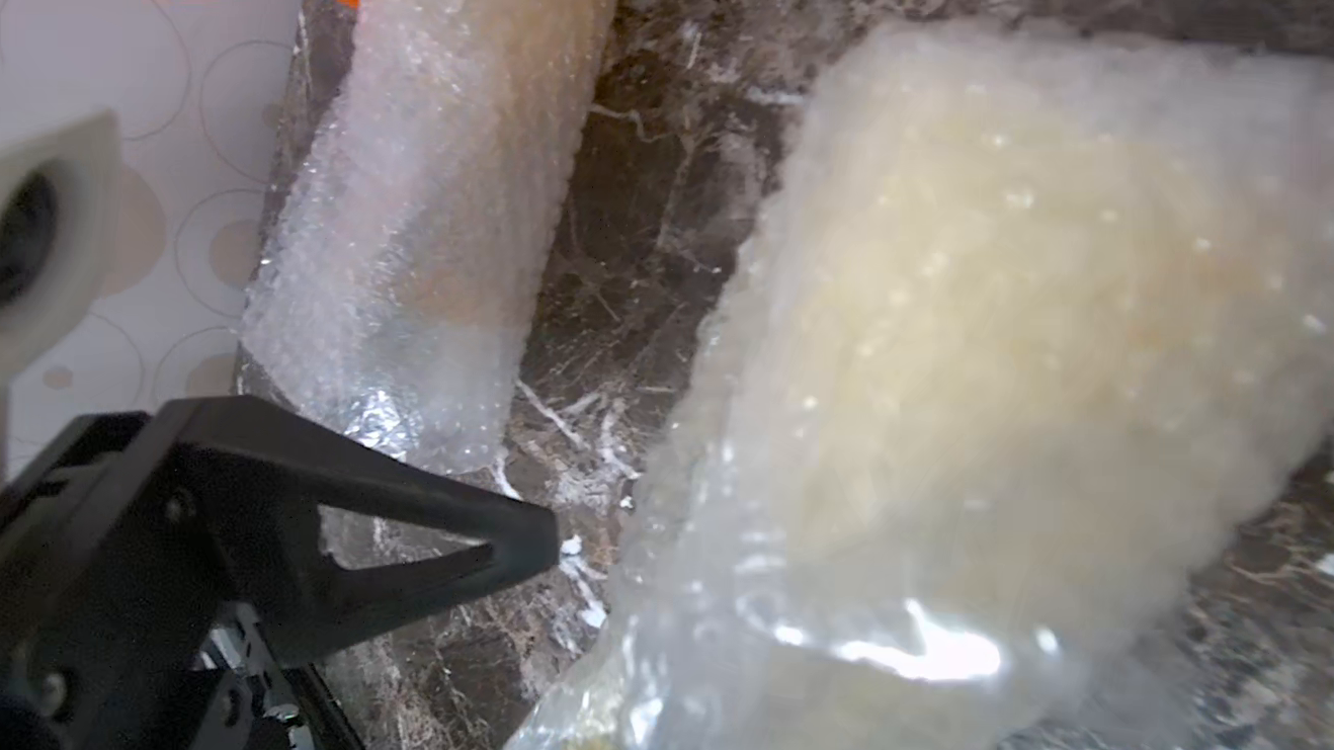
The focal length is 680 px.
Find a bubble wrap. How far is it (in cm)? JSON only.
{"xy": [393, 296], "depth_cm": 24.7}
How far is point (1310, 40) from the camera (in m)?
0.147
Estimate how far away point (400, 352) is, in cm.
25.1
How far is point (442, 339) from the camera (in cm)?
25.2
